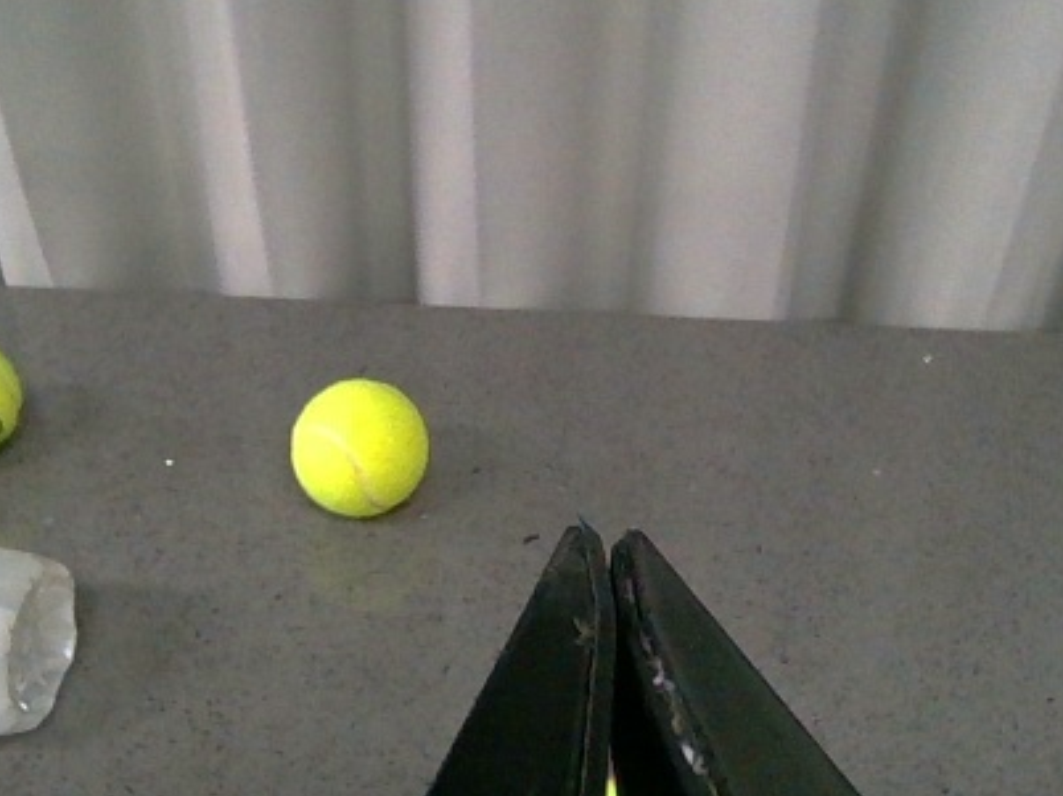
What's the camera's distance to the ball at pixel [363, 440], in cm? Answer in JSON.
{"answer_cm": 50.2}

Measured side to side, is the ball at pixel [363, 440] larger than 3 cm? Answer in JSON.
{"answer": true}

